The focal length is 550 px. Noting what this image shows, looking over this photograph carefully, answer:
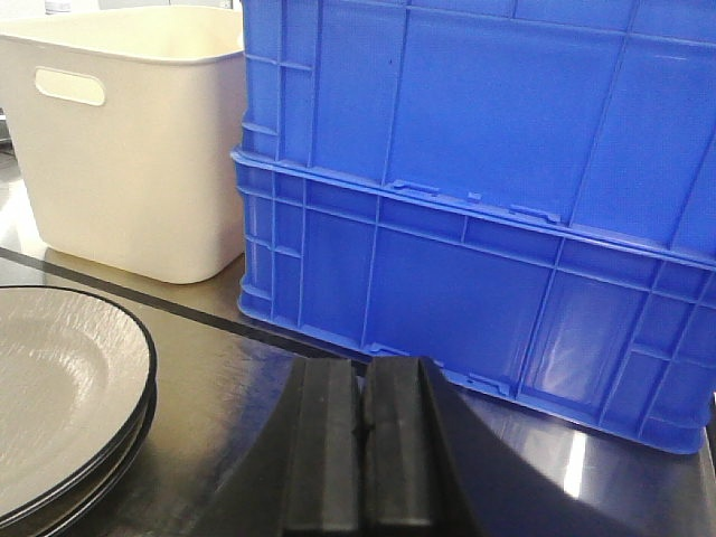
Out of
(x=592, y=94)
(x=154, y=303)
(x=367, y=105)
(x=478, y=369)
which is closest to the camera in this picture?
(x=592, y=94)

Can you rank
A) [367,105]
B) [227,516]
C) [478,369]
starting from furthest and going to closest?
[478,369]
[367,105]
[227,516]

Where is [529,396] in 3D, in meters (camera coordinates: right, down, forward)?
(0.142, 0.121, 0.460)

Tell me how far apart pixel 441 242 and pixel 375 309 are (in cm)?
9.1

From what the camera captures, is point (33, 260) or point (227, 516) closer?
point (227, 516)

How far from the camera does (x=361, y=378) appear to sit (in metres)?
0.476

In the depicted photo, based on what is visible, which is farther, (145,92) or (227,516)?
(145,92)

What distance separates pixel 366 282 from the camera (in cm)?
47.2

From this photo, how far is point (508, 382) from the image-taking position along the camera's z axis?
46.2cm

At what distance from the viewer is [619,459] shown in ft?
1.393

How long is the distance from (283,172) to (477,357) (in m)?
0.222

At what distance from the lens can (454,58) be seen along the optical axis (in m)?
0.375

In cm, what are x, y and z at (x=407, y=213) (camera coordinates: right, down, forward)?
(3.9, -2.9, 42.9)

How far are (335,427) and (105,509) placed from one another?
32.8 cm

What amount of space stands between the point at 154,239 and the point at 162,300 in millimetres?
61

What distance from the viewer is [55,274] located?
579 millimetres

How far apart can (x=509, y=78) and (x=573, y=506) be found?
0.340 m

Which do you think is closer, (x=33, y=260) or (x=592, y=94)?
(x=592, y=94)

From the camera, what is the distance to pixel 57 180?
0.554 metres

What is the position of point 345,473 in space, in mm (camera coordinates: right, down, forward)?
(-2, 33, 83)

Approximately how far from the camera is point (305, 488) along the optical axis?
0.079 meters

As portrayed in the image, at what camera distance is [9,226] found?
0.661 m

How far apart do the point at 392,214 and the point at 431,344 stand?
4.78 inches
